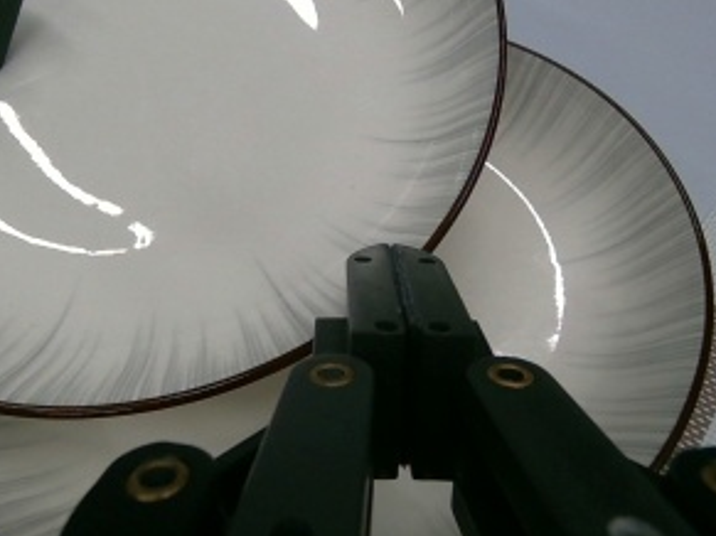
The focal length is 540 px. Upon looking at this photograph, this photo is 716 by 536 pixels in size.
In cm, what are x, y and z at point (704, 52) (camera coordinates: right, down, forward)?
(15.2, -9.4, 23.7)

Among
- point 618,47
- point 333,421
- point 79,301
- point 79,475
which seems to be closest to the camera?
point 333,421

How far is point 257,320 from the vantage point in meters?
0.153

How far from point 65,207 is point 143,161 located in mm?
29

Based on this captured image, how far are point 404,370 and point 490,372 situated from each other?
1.4 centimetres

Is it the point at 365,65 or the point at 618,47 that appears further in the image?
the point at 618,47

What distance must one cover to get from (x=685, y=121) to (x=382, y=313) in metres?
0.186

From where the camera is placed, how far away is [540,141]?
0.166 meters

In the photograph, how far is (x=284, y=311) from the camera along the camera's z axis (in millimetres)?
156

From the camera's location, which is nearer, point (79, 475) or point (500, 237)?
point (79, 475)

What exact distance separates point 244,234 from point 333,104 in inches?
2.16

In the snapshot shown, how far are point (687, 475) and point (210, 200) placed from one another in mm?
151

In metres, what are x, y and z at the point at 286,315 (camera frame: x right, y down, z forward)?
(-0.021, 0.014, 0.154)

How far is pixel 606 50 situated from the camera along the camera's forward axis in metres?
0.239

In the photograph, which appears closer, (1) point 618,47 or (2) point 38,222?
(2) point 38,222

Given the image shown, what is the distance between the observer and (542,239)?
161 mm

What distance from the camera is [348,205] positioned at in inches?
6.76

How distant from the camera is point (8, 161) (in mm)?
165

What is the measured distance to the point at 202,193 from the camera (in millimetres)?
175

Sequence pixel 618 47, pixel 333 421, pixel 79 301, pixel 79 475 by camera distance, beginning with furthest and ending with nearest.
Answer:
pixel 618 47 > pixel 79 301 > pixel 79 475 > pixel 333 421

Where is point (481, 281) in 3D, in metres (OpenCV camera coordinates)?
(0.035, 0.004, 0.155)

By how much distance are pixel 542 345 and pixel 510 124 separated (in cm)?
7.4

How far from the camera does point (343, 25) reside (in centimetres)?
18.6
